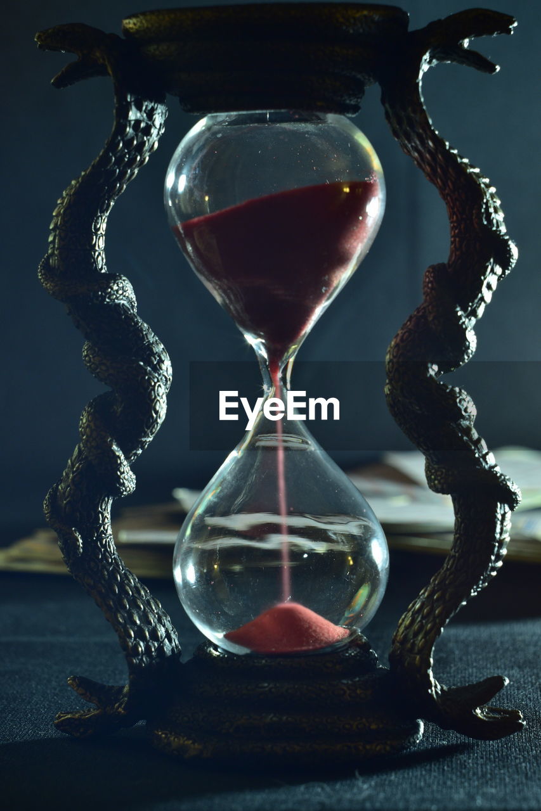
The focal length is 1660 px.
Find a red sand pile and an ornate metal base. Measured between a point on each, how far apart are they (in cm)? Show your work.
Red sand pile: pixel (286, 630), depth ≈ 41.7 cm
Ornate metal base: pixel (285, 708), depth ≈ 40.7 cm
Offset in the image plane ≈ 1.8 cm
Depth offset = 41.7 − 40.7 = 1.0 cm
Straight-line distance = √(offset in the image plane² + depth offset²) = √(1.8² + 1.0²) = 2.1 cm
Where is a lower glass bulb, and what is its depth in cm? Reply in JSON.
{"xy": [280, 549], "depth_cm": 41.7}
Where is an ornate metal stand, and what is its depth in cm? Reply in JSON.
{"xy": [139, 384], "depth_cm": 42.0}
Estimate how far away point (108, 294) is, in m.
0.417
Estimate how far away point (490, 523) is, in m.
0.412
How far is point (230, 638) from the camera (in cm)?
42.2
